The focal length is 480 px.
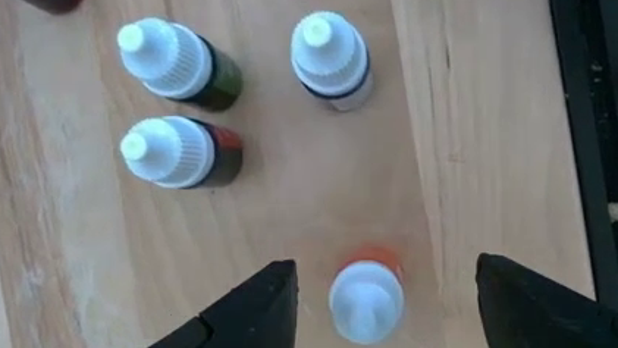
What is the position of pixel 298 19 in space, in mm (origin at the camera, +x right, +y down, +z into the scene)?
(-3, -47, 146)

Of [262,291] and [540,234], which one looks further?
[540,234]

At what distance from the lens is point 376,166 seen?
14.2 cm

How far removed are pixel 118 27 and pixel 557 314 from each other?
0.482ft

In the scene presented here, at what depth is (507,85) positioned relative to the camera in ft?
0.45

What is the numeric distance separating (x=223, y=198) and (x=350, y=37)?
0.07m

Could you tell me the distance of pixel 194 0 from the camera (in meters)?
0.15

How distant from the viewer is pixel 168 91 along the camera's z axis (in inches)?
4.71

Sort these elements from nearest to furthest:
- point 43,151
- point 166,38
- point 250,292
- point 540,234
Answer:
point 250,292
point 166,38
point 540,234
point 43,151

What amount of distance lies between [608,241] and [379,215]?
0.220ft

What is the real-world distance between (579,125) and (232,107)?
103 mm

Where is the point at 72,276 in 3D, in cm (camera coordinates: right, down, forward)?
(-7.6, 3.3, 15.8)

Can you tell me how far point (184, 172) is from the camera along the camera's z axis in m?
0.12

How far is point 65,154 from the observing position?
0.16 metres

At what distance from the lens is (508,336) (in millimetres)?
88

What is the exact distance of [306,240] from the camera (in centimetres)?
14.6

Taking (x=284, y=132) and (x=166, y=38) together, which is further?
(x=284, y=132)
